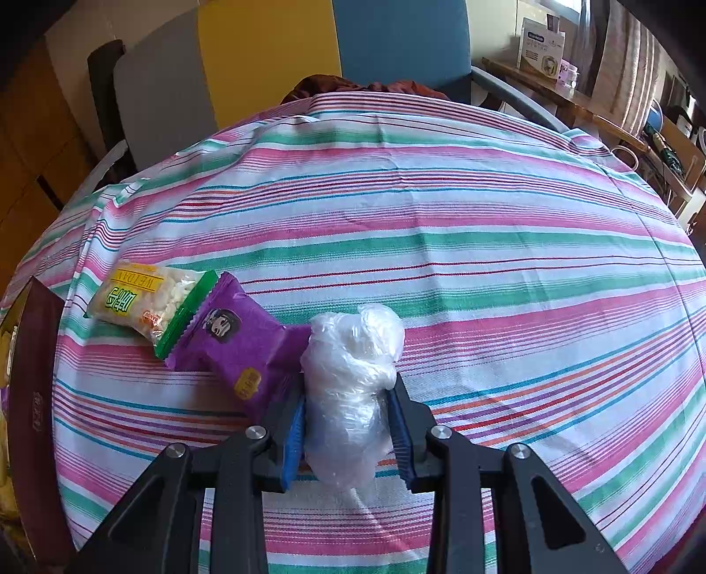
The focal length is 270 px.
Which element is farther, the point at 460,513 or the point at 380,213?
the point at 380,213

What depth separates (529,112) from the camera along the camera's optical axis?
0.356 m

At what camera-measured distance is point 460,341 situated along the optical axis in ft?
0.430

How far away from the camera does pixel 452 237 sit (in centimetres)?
16.6

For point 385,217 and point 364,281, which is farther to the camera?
point 385,217

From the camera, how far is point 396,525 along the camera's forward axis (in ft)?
0.295

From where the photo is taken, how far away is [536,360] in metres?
0.121

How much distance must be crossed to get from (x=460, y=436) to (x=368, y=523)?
0.064 metres

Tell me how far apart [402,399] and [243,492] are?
62mm

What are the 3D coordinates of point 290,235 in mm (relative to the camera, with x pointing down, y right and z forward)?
(-49, -38, 176)

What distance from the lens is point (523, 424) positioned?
0.347 feet

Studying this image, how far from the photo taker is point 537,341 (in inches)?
4.98

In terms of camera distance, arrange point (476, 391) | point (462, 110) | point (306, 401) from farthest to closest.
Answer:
point (462, 110)
point (476, 391)
point (306, 401)

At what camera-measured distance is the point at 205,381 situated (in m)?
0.129

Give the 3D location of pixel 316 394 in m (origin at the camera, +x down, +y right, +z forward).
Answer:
(0.032, -0.011, 0.095)

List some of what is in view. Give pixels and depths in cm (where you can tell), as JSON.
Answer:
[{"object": "crumpled clear plastic wad", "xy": [353, 353]}, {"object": "Weidan packet", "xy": [146, 300], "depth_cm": 12.7}, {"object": "purple packet", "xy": [234, 345]}]

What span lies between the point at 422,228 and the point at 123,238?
0.290 m

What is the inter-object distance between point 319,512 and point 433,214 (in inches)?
7.54
